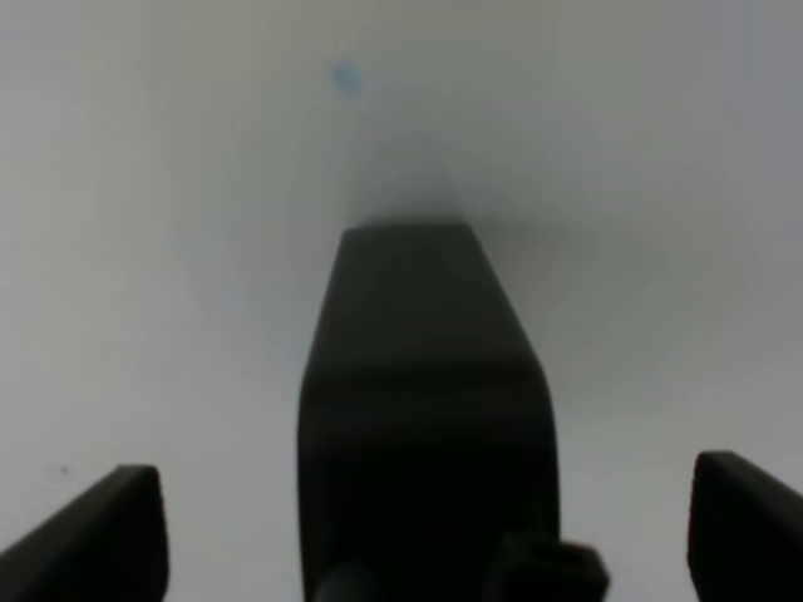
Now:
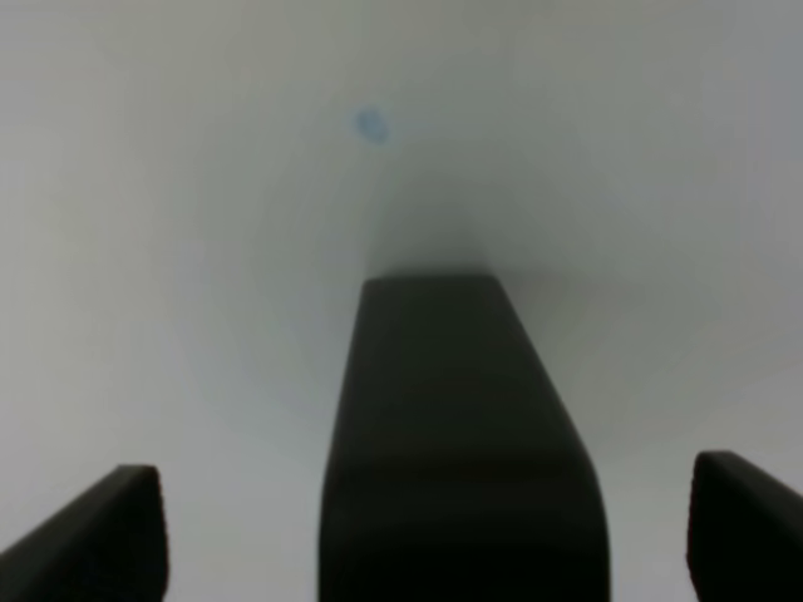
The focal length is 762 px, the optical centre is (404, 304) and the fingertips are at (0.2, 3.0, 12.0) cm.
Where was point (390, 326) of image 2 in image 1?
[365, 271]
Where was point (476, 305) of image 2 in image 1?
[450, 250]
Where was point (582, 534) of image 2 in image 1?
[530, 429]
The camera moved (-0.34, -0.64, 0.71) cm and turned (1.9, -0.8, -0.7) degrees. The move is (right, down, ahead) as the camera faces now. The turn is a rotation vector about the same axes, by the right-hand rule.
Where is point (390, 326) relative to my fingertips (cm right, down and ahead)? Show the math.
In image 1: (365, 271)
Lens distortion: small
Corrected for the turn = (365, 271) rotated by (-1.9, 0.8, 0.7) degrees = (376, 296)
Shift in y = 296 − 326 = -30 px
Pixels from centre = 296 − 304 = -8 px
Depth = (focal length × move down − pixels from centre × move ahead) / shift = (762 × (-0.64) − (-8) × 0.71) / (-30) = (-487.68 − (-5.68)) / (-30) = -482 / (-30) = 16.1 cm
Right of the camera = (x − centre x) × depth / focal length = (390 − 404) × 16.1 / 762 = -0.3 cm
Down from the camera = (y − centre y) × depth / focal length = (326 − 304) × 16.1 / 762 = 0.5 cm
From the fingertips = (right, down, depth) − fingertips = (-0.3, 0.5, 16.1) − (0.2, 3.0, 12.0) = (-0.5, -2.5, 4.1) cm
If I closed now, would that point be between the fingertips? no
